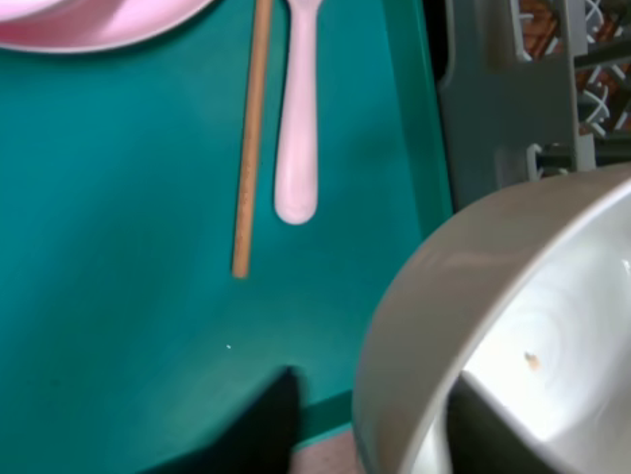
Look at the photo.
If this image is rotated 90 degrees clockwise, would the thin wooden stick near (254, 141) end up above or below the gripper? above
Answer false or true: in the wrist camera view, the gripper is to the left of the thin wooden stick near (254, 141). false
